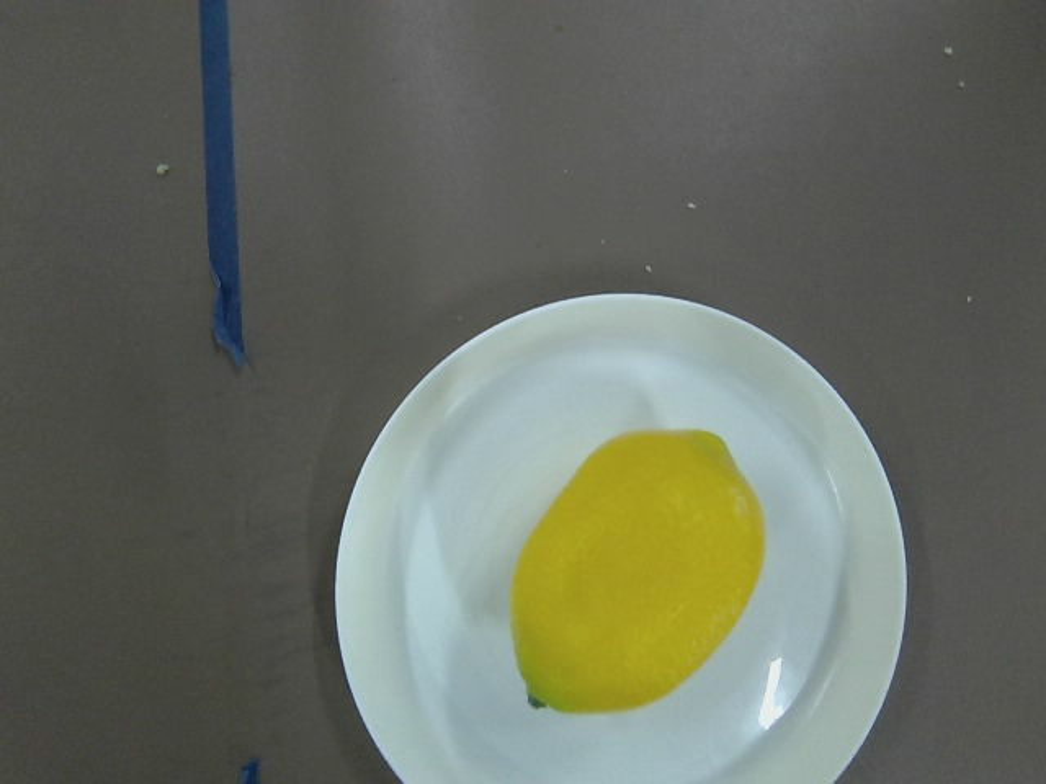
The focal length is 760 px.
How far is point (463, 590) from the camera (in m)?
0.25
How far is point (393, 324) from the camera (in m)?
0.26
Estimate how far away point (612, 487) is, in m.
0.21
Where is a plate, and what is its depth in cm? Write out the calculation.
Position in the image: (474, 456)
Edge pixels: (342, 538), (901, 538)
Apparent span = 901 - 342 = 559 px
Real span ≈ 18.1 cm
Depth = focal length * real span / apparent span = 760 * 18.1 / 559 = 24.6 cm
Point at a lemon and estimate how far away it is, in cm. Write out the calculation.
Position in the image: (638, 572)
Edge pixels: (515, 571), (759, 571)
Apparent span = 759 - 515 = 244 px
Real span ≈ 6.8 cm
Depth = focal length * real span / apparent span = 760 * 6.8 / 244 = 21.2 cm
